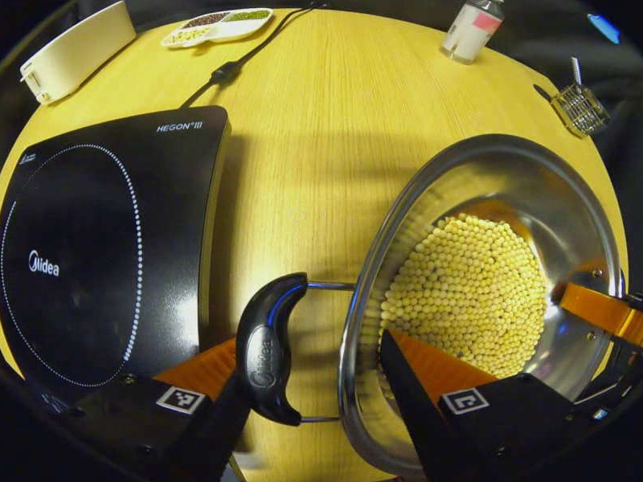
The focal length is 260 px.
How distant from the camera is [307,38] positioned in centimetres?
22.3

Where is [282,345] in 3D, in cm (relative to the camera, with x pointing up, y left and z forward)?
(-4.7, 1.5, 9.3)

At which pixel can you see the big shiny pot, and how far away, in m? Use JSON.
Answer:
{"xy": [493, 290], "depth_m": 0.165}

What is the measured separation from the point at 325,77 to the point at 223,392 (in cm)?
28.1

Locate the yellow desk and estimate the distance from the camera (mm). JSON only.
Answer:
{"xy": [325, 137], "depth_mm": 187}

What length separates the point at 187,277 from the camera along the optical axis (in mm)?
113

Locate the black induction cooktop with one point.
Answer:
(100, 242)

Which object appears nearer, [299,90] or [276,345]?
[276,345]

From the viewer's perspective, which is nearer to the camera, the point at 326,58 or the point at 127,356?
the point at 127,356

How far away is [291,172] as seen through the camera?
17.8 cm

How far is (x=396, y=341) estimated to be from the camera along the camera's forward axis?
12.7 cm

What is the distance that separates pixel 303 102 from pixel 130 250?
0.612ft

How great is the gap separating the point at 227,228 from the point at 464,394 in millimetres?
167

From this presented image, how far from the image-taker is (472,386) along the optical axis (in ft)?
0.243

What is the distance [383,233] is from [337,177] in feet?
0.300

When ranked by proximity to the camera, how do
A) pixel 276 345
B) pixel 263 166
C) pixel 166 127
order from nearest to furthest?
pixel 276 345 < pixel 166 127 < pixel 263 166

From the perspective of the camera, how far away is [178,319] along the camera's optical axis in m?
0.108

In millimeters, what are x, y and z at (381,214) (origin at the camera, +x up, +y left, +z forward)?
(21, -43, 178)

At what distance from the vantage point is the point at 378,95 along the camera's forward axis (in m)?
0.205

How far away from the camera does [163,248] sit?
115mm
